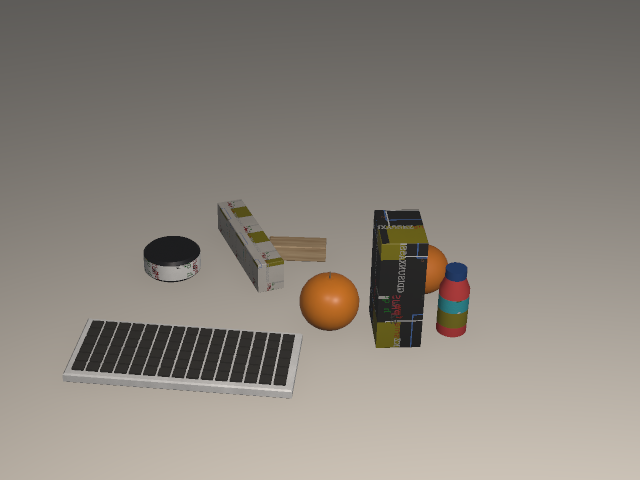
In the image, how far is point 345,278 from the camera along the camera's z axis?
5.451ft

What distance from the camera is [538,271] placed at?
182.4cm

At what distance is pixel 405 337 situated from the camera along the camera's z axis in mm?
1637

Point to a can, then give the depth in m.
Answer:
(172, 258), 1.767 m

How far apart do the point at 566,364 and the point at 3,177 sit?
1013 millimetres

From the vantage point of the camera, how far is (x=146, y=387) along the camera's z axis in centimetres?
155.5

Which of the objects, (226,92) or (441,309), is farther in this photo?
(226,92)

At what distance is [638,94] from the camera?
7.912 feet

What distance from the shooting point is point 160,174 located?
6.789 feet

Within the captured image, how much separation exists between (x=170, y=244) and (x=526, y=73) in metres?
1.017

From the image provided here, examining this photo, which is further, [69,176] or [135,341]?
[69,176]

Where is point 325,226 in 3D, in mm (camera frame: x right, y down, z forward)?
(9, -22, 1928)

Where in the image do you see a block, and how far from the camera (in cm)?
(300, 248), 182.1 cm

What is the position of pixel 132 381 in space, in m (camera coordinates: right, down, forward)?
(-0.243, 0.184, 1.552)

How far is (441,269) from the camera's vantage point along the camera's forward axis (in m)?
1.729

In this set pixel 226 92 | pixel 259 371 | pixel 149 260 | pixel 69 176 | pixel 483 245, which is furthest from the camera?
pixel 226 92

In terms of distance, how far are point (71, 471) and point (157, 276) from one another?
420mm

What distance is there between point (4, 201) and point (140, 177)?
0.762 feet

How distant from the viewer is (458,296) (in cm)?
163.5
